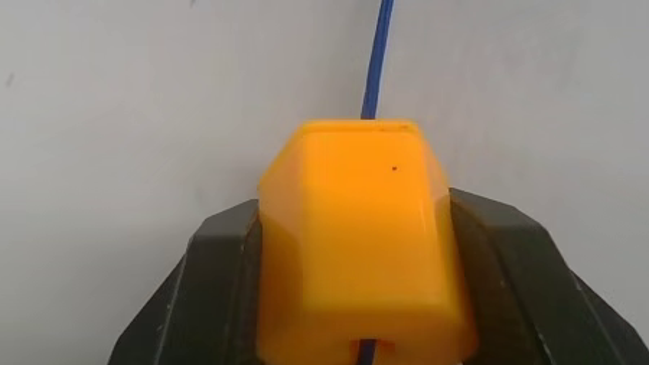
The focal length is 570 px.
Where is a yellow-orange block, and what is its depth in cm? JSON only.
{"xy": [358, 254], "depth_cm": 7.7}
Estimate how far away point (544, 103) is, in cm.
11.5
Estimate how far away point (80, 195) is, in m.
0.113
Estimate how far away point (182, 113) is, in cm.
11.7
